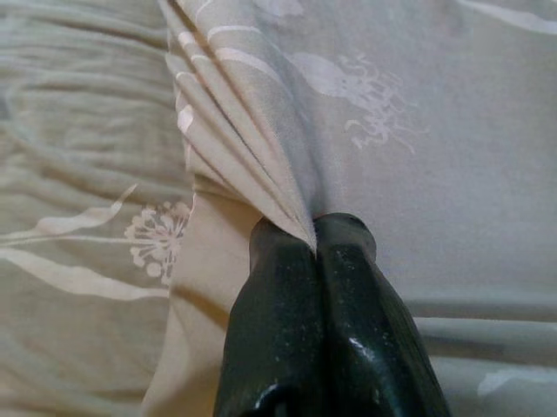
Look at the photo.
<question>How far back from the lens is the cloth at pixel (x=262, y=148)? (in centimetres) A rough figure will do. Tell me briefly.</question>
<answer>Relative to the camera, the cloth at pixel (x=262, y=148) sits at a depth of 9 cm.</answer>
<question>what depth is point (x=321, y=305) at
(in centimetres) A rough figure will do. Tell me briefly.</question>
<answer>The camera sees point (x=321, y=305) at a depth of 6 cm.</answer>
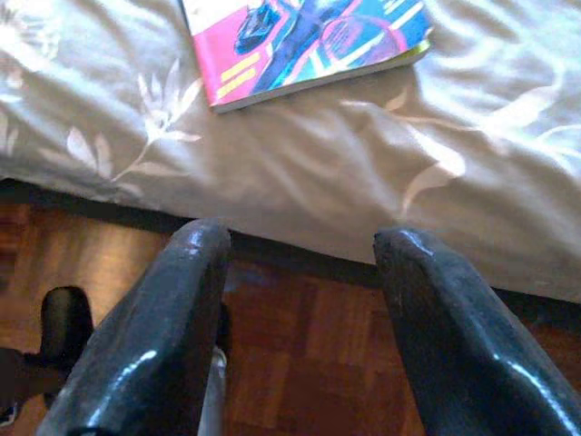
<question>How far back from the lens is the book at pixel (x=304, y=44)? (in centimetres) A rough figure will do. Tell me briefly.</question>
<answer>Relative to the camera, the book at pixel (x=304, y=44) sits at a depth of 23 cm.</answer>
<question>what depth is point (x=141, y=243) at
(in centimetres) A rough figure will do. Tell me briefly.</question>
<answer>The camera sees point (x=141, y=243) at a depth of 66 cm.</answer>
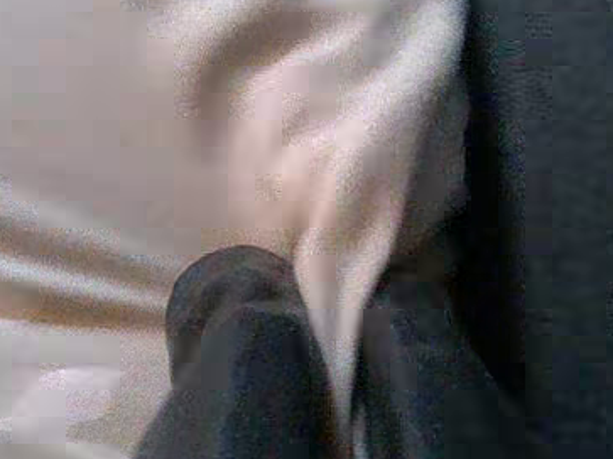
<question>How far back from the lens is point (x=71, y=319)? (in centimetres) A rough figure will do. Tell me briefly.</question>
<answer>Relative to the camera, point (x=71, y=319) sits at a depth of 11 cm.</answer>
<question>what depth is the fabric at pixel (x=81, y=137) at
(in centimetres) A rough figure will do. Tell me briefly.</question>
<answer>The camera sees the fabric at pixel (x=81, y=137) at a depth of 11 cm.</answer>
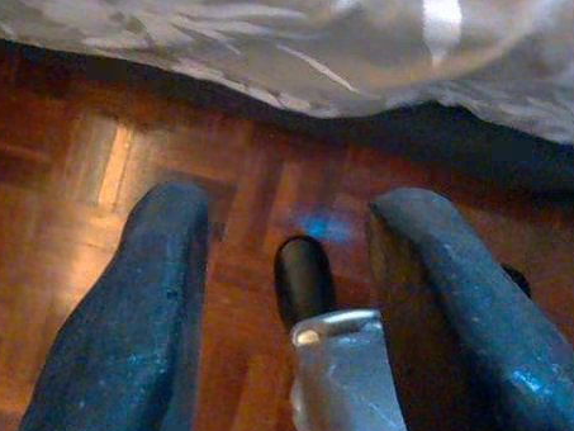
<question>How far back from the lens is point (x=503, y=331)? (in centimetres) A rough figure will do. Tell me briefly.</question>
<answer>Relative to the camera, point (x=503, y=331) sits at a depth of 6 cm.</answer>
<question>what depth is point (x=428, y=318) at
(in centimetres) A rough figure will do. Tell me briefly.</question>
<answer>The camera sees point (x=428, y=318) at a depth of 7 cm.</answer>
